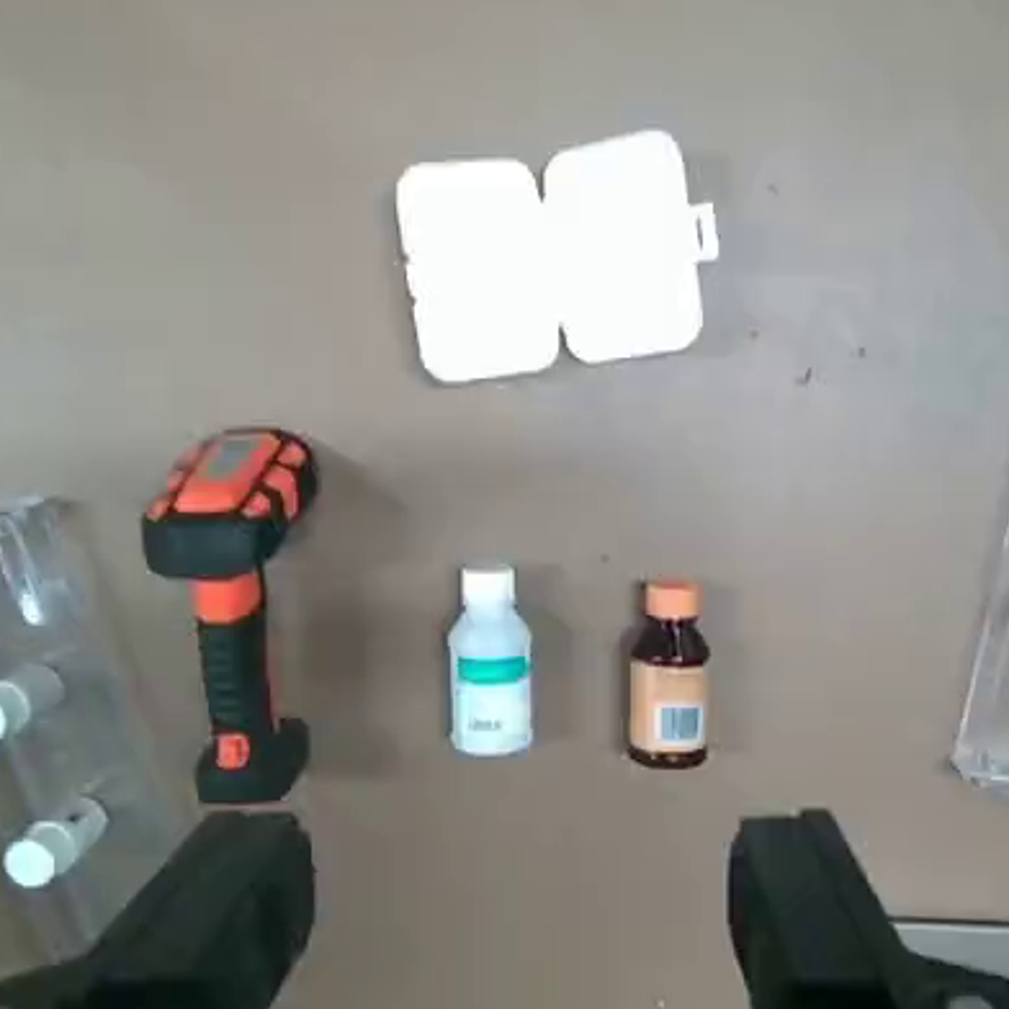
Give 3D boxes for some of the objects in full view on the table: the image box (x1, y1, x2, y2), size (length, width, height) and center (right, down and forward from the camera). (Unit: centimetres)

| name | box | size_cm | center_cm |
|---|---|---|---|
| red black power drill | [142, 427, 319, 806] | [18.6, 6.2, 10.1] | [-13.4, 5.7, 53.4] |

